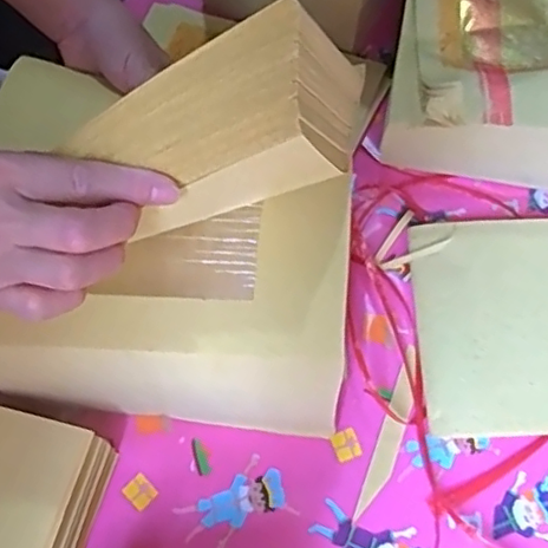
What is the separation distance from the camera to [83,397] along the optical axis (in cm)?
47.6

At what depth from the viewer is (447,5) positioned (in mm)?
525

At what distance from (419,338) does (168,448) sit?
0.642ft

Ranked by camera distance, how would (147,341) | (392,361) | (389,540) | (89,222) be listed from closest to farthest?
(89,222) < (147,341) < (389,540) < (392,361)

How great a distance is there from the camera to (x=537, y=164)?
1.678ft

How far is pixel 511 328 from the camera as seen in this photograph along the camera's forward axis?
1.607ft

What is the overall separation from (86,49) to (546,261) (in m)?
0.360

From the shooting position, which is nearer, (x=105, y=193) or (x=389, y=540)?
(x=105, y=193)

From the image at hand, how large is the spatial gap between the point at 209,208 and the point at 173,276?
0.059 metres

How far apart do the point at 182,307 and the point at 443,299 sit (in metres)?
0.202

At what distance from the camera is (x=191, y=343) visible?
1.305ft

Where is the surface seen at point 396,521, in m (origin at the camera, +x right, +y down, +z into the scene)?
(0.082, 0.165, 0.461)

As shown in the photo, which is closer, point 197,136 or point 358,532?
point 197,136

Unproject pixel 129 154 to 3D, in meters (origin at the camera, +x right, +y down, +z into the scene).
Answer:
(-0.069, -0.057, 0.326)

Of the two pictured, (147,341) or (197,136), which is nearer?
(197,136)

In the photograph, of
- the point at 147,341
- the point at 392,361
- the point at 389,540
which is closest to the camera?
the point at 147,341

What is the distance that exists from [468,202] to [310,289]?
8.31 inches

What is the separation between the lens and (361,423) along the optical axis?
48.6 centimetres

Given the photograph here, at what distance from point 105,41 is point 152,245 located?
132 millimetres

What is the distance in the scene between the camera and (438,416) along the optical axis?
0.477 meters

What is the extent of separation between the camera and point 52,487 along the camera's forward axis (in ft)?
1.379

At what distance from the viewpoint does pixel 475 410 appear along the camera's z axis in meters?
0.474

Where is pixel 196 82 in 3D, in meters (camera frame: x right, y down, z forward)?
(-0.035, -0.087, 0.310)
